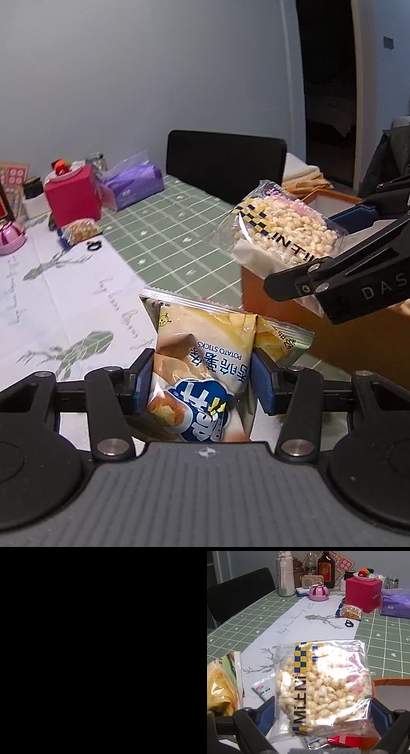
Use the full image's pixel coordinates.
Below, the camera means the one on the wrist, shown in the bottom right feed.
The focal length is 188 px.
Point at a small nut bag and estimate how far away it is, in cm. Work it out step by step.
Position in the image: (351, 611)
Edges: (340, 609), (361, 613)
Apparent span = √((361 - 340)² + (613 - 609)²) = 21 px
Real span ≈ 8.0 cm
Distance = focal length × real span / apparent span = 188 × 8.0 / 21 = 71.6 cm
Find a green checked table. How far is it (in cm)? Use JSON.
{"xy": [389, 642], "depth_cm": 55.4}
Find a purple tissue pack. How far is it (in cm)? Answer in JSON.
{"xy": [399, 605], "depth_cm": 66.1}
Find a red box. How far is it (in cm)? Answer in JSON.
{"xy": [362, 595], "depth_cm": 69.3}
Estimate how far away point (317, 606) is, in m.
0.77
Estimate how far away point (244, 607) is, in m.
0.83
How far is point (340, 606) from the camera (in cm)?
70.5
